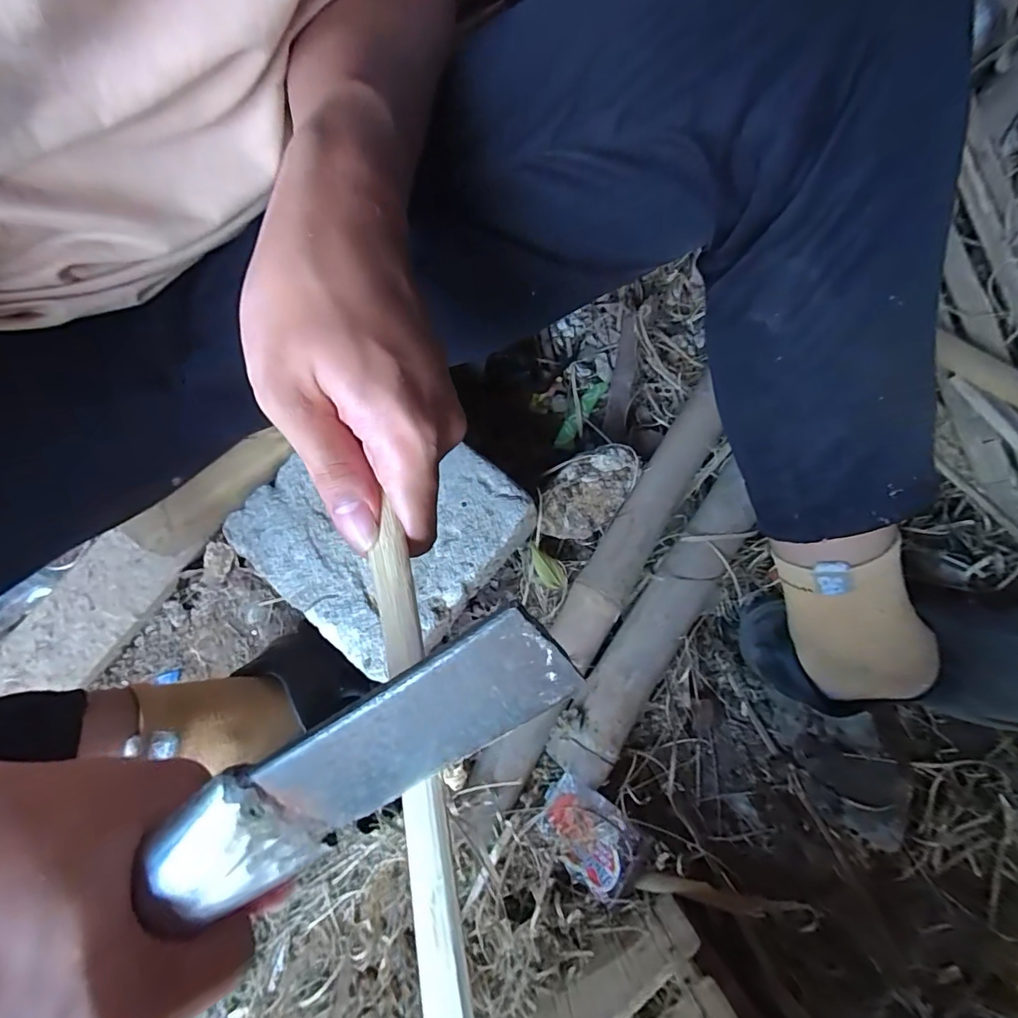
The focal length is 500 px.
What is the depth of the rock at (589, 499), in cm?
48.9
